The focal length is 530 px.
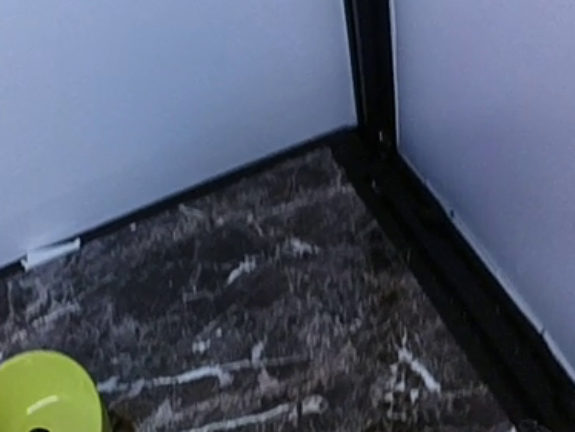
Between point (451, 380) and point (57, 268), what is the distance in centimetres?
33.7

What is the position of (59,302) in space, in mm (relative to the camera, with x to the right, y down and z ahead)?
(-192, 73, 412)

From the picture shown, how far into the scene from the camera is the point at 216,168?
0.501 metres

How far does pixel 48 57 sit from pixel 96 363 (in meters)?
0.236

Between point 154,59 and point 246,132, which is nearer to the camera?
point 154,59

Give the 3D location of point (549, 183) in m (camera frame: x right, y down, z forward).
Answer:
(0.168, -0.020, 0.308)

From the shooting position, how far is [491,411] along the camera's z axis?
0.299 m

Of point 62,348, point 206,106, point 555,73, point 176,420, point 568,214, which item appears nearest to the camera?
point 555,73

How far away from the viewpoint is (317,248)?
0.408 m

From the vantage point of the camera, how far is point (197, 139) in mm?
472

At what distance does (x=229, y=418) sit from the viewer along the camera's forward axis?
12.84 inches

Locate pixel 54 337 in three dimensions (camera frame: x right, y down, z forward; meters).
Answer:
(-0.187, 0.099, 0.389)

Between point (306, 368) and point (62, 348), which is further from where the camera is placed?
point (62, 348)

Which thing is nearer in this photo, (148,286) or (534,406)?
(534,406)

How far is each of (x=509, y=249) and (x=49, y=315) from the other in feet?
1.235

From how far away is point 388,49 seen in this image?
446 mm

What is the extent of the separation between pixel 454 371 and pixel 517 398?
0.157ft

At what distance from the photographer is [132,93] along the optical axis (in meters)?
0.416

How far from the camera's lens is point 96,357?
37.3 cm

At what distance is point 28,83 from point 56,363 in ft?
0.706

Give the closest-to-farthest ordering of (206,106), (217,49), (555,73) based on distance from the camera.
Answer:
(555,73) < (217,49) < (206,106)

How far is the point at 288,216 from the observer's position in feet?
1.425

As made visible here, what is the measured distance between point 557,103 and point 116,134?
1.132 feet
